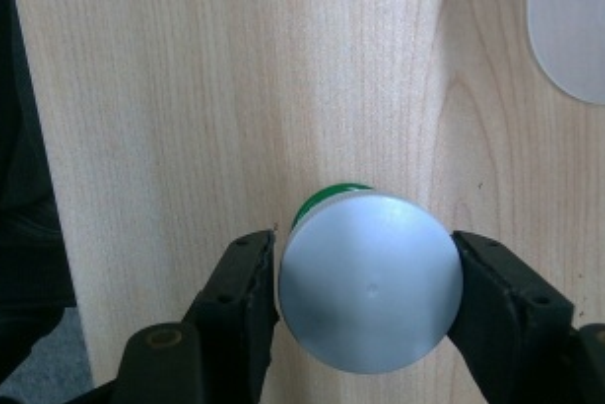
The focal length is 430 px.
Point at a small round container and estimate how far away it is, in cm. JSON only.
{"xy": [371, 282], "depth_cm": 8.8}
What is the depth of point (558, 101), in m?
0.140
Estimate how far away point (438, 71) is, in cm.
13.7
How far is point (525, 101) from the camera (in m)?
0.140
